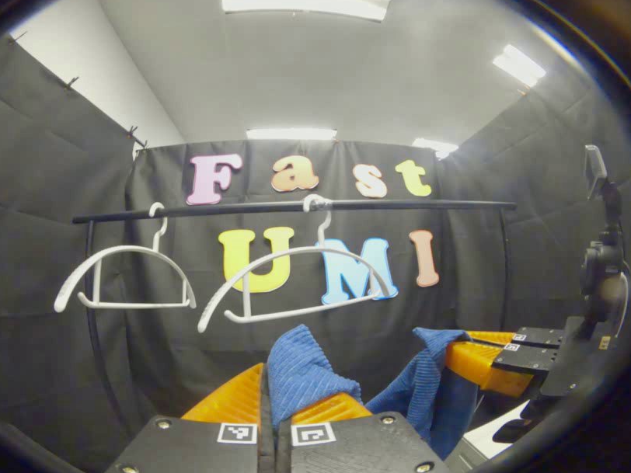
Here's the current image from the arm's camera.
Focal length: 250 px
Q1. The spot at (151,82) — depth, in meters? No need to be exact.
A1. 1.69 m

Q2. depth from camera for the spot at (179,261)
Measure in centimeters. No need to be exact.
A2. 96 cm

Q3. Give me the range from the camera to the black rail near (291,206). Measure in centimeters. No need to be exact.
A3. 39 cm

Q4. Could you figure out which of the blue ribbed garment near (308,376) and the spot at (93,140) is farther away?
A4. the spot at (93,140)

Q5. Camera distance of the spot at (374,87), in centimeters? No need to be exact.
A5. 220 cm

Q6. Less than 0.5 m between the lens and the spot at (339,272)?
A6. no

